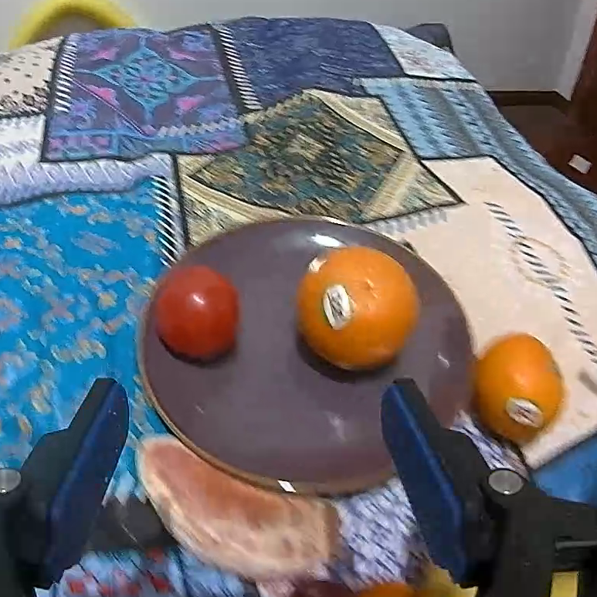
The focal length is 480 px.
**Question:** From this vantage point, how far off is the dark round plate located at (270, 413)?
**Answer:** 24.6cm

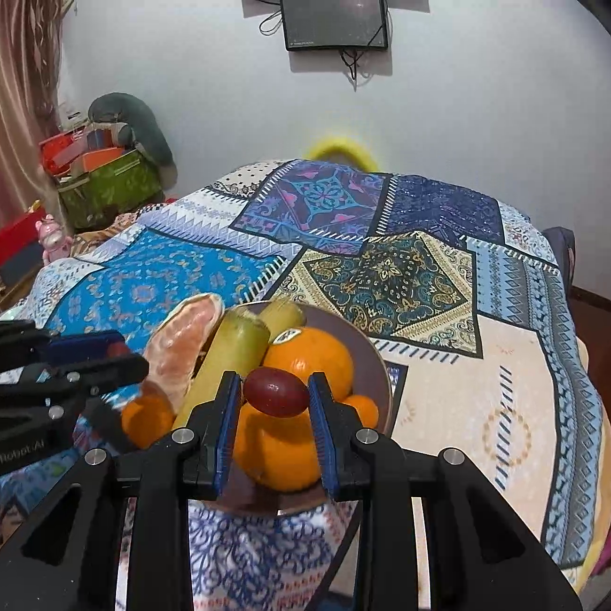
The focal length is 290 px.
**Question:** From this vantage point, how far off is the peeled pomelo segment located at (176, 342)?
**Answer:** 20.7cm

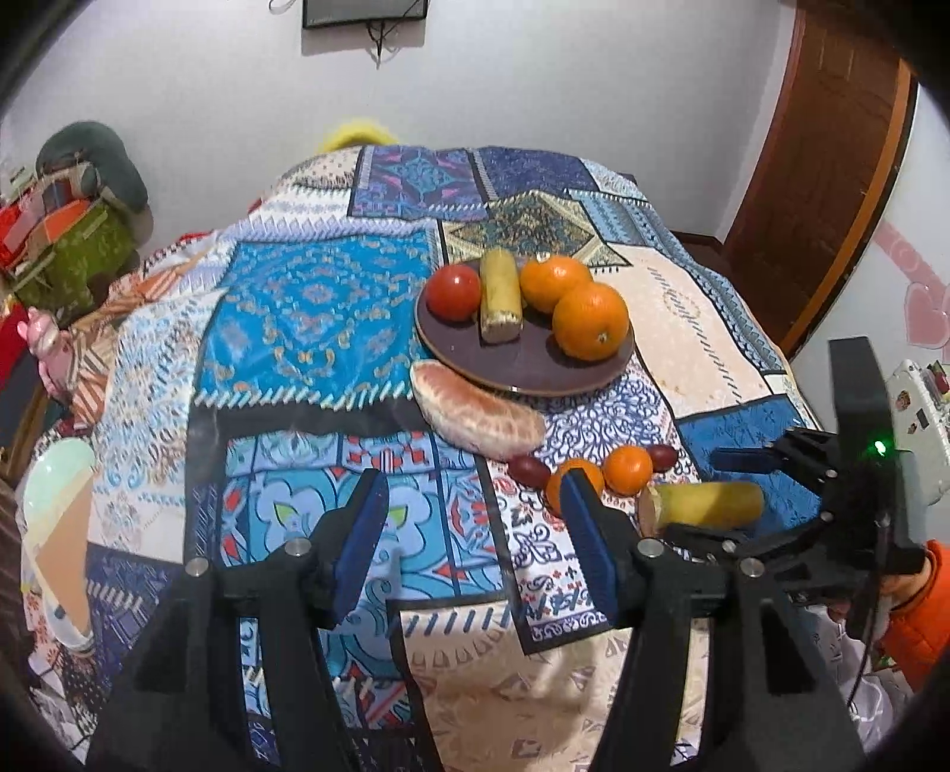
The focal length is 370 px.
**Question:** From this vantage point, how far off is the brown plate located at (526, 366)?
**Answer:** 29.0cm

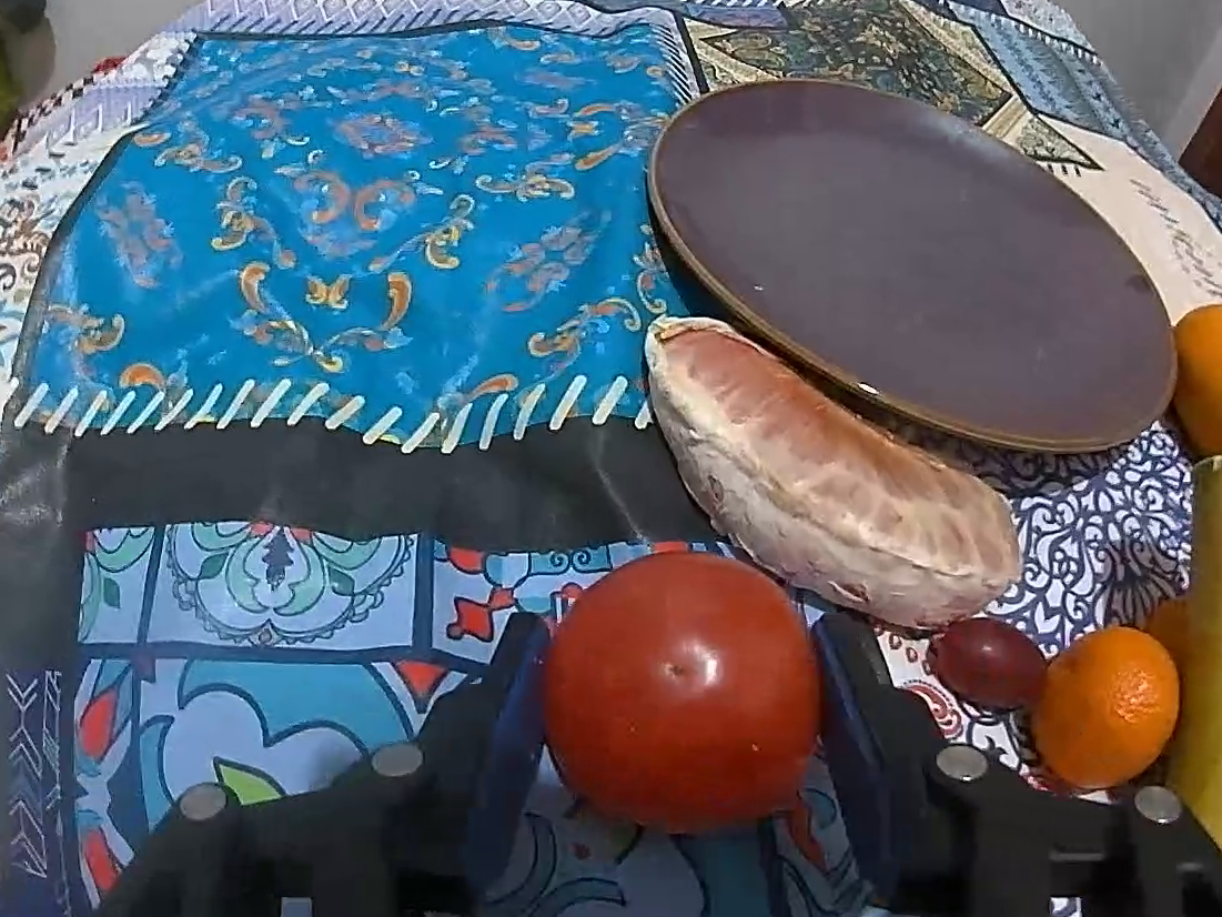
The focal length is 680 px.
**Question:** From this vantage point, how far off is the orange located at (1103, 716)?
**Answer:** 11.5cm

